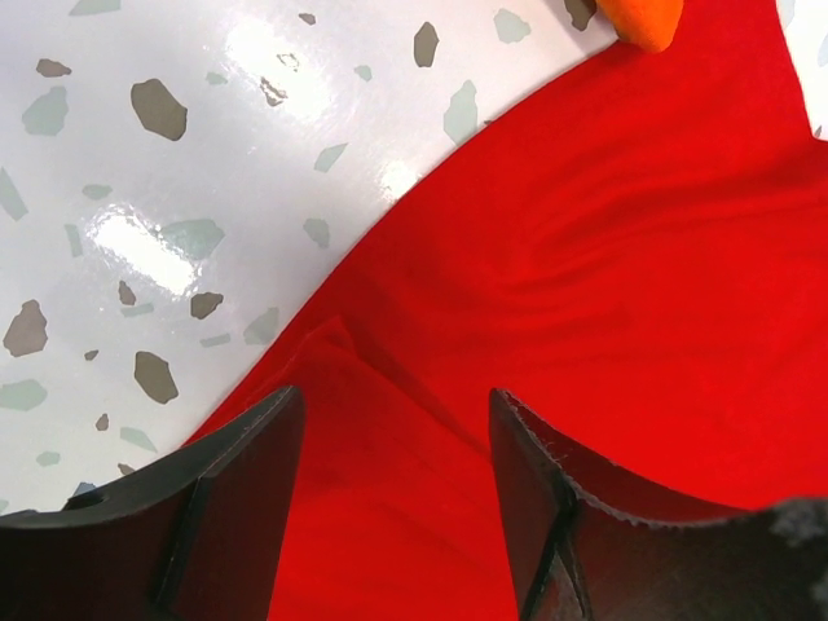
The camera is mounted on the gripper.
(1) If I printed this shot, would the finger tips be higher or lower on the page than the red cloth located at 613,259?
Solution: The finger tips are lower in the shot.
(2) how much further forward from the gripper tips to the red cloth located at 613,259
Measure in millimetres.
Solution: 72 millimetres or so.
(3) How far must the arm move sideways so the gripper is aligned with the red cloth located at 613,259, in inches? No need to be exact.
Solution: 3 inches to the right, more or less.
